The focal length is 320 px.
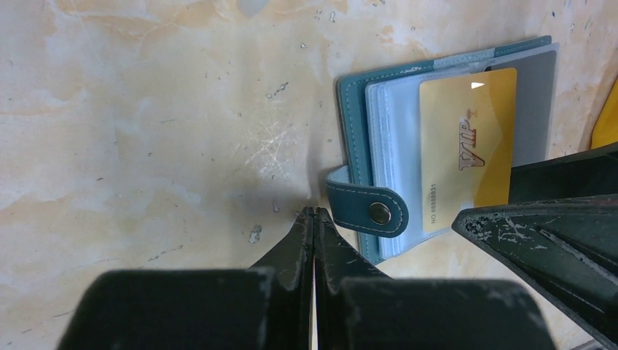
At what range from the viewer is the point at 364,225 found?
13.4cm

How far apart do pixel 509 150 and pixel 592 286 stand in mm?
79

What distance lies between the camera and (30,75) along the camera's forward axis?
0.096 meters

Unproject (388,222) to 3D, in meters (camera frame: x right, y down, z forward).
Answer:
(0.030, 0.019, 0.126)

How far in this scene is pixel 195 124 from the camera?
0.121 metres

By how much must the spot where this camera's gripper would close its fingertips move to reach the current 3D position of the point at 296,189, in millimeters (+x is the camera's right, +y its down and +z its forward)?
(-8, -13, -2)

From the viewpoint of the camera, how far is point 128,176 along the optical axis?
11.4cm

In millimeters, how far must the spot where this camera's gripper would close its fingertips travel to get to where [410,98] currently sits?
73

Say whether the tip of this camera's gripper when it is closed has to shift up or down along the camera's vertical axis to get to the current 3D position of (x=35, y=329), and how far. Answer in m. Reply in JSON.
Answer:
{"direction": "down", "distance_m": 0.036}

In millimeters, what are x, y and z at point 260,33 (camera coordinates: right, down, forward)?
(-21, -56, 124)

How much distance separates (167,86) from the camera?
0.373 feet

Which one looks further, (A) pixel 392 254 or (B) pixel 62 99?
(A) pixel 392 254

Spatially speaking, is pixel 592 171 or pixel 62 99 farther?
pixel 592 171

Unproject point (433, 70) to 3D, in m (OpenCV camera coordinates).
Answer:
(0.061, -0.053, 0.160)

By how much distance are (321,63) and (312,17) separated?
0.019m

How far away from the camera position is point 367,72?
0.148m

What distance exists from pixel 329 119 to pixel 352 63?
28 mm

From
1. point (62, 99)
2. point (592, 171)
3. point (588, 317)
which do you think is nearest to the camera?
point (62, 99)

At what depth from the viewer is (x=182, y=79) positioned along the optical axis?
11.6 cm

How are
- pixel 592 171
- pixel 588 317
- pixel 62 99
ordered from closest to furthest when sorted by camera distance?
pixel 62 99 → pixel 588 317 → pixel 592 171

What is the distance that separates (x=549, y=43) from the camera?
204mm

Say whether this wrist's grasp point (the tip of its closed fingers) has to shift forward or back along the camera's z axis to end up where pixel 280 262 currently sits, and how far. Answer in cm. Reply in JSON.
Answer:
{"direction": "back", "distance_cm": 6.2}

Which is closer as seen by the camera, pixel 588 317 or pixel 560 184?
pixel 588 317

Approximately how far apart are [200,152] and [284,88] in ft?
0.144

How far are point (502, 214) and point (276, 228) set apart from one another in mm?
101

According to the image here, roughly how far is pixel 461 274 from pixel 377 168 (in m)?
0.126

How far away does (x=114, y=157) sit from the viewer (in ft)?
0.364
